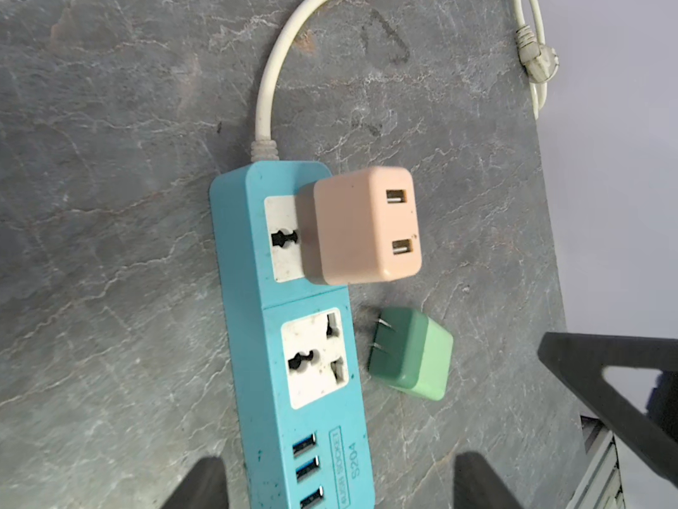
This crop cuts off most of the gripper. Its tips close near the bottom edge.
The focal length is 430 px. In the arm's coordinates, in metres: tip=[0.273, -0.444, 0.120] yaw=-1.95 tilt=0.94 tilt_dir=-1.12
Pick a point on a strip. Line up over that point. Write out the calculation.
Strip: pixel (263, 363)
Going straight down, the gripper lands at: (150, 413)
Gap right in the image ≈ 0.033 m
Gap up in the image ≈ 0.017 m
Image right, in the arm's axes = (cos(yaw), sin(yaw)) = (cos(-1.95), sin(-1.95)) = (-0.370, -0.929)
Image up, in the arm's axes = (-sin(yaw), cos(yaw)) = (0.929, -0.370)
Move = gap right × image right + gap up × image up = 0.033 × (-0.370, -0.929) + 0.017 × (0.929, -0.370) = (0.004, -0.037) m
Goal = tip + move = (0.273, -0.444) + (0.004, -0.037) = (0.277, -0.481) m
Length of the move = √(0.004² + (-0.037)²) = 0.037 m
Lined up before moving (within 0.02 m)? 0.037 ≥ 0.02, so no
